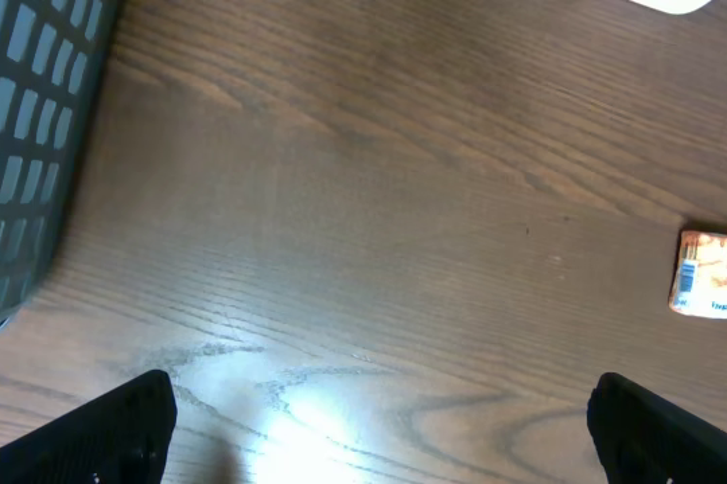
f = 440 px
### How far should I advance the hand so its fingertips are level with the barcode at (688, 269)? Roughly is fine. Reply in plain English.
Along the gripper's pointing direction, the barcode at (688, 269) lies ahead of the fingertips by 0.27 meters.

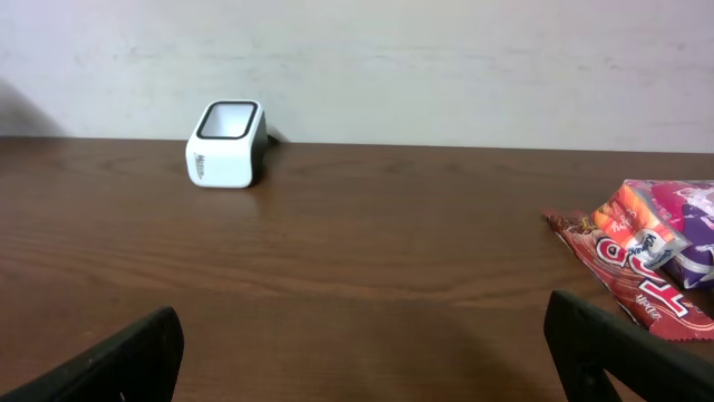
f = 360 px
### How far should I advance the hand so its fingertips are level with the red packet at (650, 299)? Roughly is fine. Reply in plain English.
Along the gripper's pointing direction, the red packet at (650, 299) lies ahead of the fingertips by 0.16 meters.

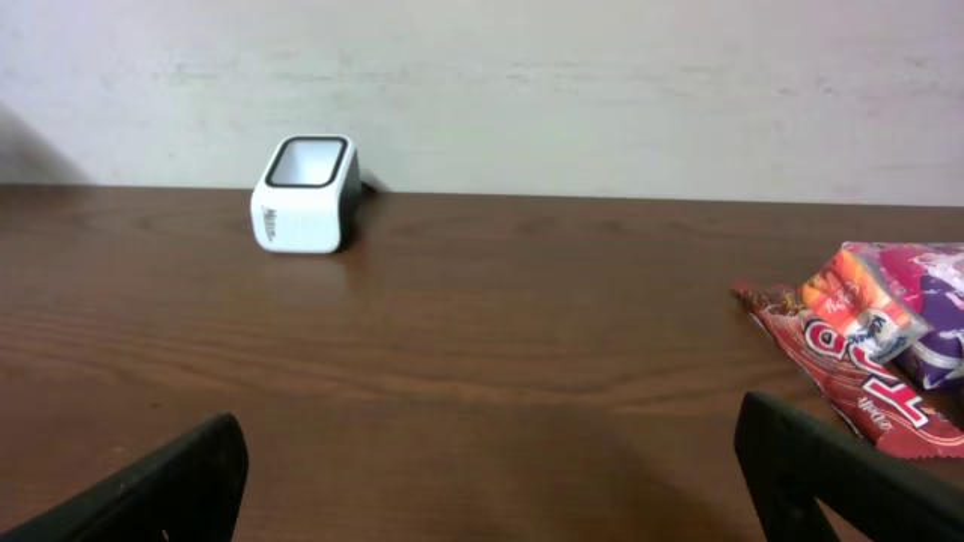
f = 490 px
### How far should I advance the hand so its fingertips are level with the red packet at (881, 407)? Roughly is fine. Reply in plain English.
Along the gripper's pointing direction, the red packet at (881, 407) lies ahead of the fingertips by 0.16 meters.

